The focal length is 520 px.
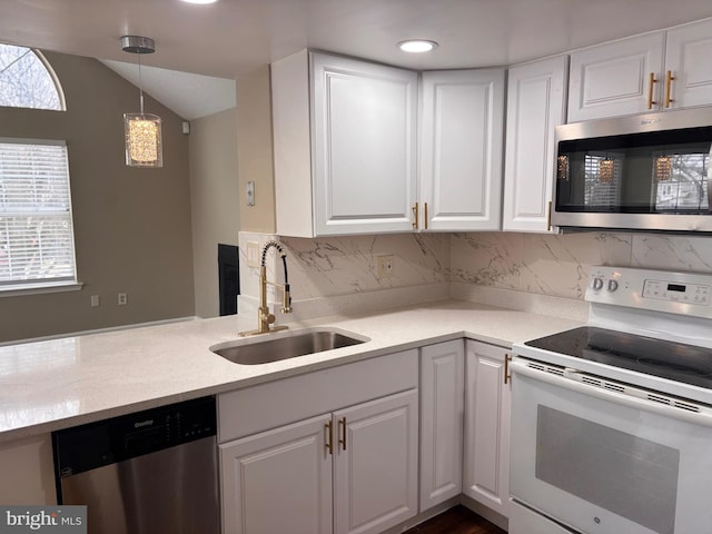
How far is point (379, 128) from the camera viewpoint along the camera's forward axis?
93.1 inches

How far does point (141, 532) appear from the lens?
1.55 metres

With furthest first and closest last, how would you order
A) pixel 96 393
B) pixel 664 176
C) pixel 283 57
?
pixel 283 57, pixel 664 176, pixel 96 393

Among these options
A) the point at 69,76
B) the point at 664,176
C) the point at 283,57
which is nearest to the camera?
the point at 664,176

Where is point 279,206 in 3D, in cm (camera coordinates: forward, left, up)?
(243, 36, 28)

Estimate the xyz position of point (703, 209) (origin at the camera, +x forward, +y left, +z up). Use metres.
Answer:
(1.76, -1.18, 0.19)

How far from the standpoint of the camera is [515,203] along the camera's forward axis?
2.42 metres

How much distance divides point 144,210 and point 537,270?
4783 mm

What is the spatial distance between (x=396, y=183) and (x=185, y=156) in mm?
4508

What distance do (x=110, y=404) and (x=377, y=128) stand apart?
5.14 feet

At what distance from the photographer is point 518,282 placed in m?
2.77

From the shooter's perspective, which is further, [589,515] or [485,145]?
[485,145]

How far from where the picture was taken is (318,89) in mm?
2176

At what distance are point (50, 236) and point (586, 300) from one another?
5.30 m

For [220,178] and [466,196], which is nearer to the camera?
[466,196]

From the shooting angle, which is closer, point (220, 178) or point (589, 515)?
point (589, 515)

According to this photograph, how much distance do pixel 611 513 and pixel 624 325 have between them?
0.81 metres

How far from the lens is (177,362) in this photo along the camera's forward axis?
185 centimetres

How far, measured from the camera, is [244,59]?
2.28m

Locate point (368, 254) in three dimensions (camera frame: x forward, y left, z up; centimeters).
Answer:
(277, -7, 7)

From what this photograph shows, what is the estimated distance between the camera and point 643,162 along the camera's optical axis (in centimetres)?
190

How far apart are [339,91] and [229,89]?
312 cm

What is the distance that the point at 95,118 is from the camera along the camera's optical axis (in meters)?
5.59
